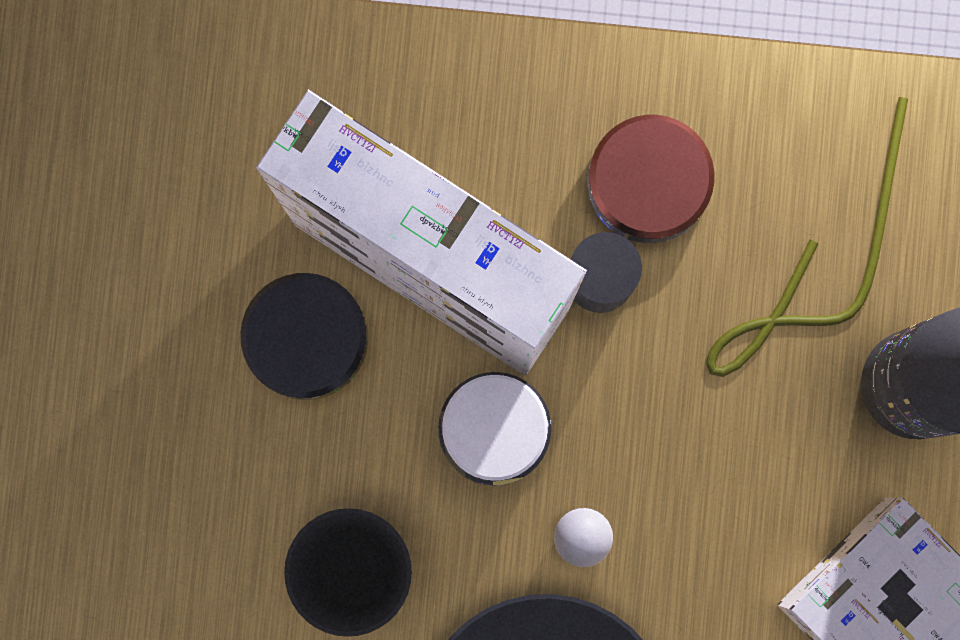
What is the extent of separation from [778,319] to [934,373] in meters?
0.22

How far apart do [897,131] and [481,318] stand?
405 millimetres

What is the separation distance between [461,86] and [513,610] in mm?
363

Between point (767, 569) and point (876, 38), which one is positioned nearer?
point (767, 569)

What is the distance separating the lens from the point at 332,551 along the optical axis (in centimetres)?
155.7

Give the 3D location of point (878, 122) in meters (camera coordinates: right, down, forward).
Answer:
(0.276, -0.137, 1.584)

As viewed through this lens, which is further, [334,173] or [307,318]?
[307,318]

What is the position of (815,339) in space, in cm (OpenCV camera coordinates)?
(23.1, 1.3, 157.2)

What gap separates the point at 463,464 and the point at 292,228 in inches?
9.44

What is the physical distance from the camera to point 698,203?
1544 millimetres

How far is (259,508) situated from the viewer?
5.129 ft

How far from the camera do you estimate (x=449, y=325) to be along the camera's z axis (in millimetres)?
1561

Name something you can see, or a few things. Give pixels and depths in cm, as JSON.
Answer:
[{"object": "ball", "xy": [583, 537], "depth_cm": 152.2}, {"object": "cylinder", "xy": [606, 271], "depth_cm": 150.2}]

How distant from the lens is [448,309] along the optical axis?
142.0 centimetres

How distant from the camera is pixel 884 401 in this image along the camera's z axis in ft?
4.91

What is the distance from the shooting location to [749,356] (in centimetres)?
156.5

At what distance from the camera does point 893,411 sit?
148.5 centimetres

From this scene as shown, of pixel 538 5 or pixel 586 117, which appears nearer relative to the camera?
pixel 586 117
